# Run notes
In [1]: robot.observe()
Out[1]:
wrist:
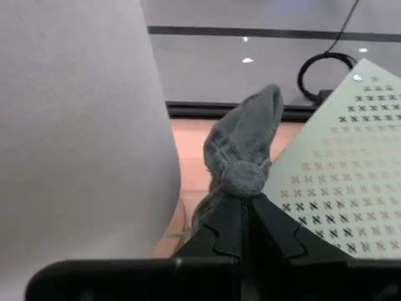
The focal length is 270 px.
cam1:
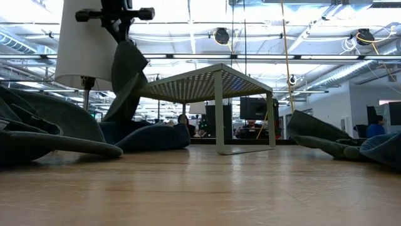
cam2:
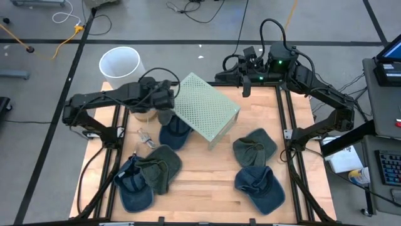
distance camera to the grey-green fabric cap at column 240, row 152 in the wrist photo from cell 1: 11.2 centimeters
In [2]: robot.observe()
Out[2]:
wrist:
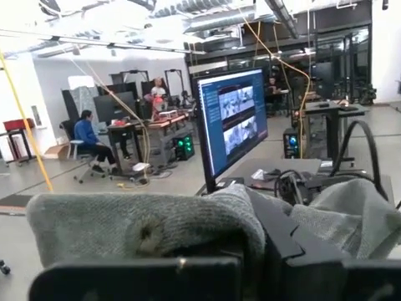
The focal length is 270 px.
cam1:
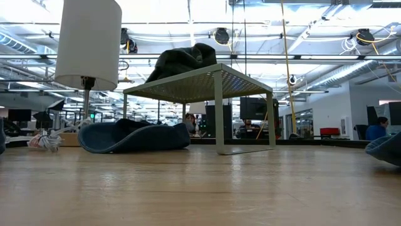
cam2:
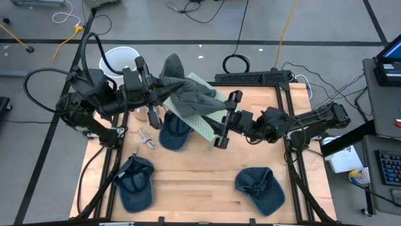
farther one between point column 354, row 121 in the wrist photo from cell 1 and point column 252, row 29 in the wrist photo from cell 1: point column 252, row 29 in the wrist photo from cell 1
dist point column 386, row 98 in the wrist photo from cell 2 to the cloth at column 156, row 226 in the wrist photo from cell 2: 723.6 centimeters
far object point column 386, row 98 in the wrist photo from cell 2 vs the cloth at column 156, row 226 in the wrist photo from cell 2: point column 386, row 98 in the wrist photo from cell 2
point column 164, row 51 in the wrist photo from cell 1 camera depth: 176.2 centimeters
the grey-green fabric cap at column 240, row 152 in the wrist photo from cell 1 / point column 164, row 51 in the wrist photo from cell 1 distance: 178.6 centimeters
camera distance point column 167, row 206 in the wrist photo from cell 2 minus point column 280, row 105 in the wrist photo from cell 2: -589.2 centimeters
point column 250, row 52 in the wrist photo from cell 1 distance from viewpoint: 170.7 centimeters
